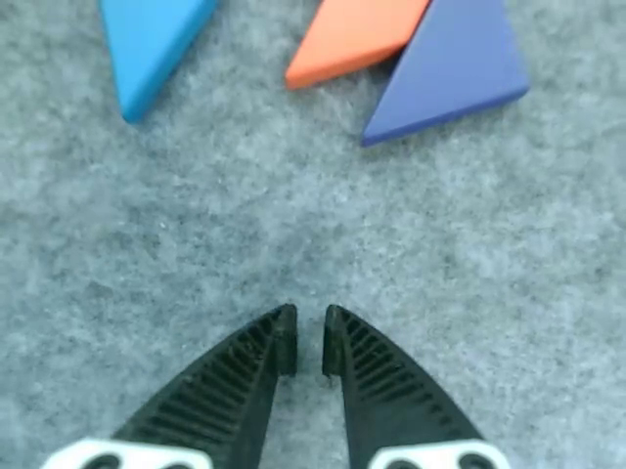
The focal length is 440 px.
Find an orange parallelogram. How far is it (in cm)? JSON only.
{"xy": [353, 34], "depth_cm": 11.6}
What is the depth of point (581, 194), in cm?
12.1
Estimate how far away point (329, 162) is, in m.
0.123
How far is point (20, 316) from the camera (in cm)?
12.4
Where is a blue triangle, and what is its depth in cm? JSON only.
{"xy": [460, 67], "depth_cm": 11.4}
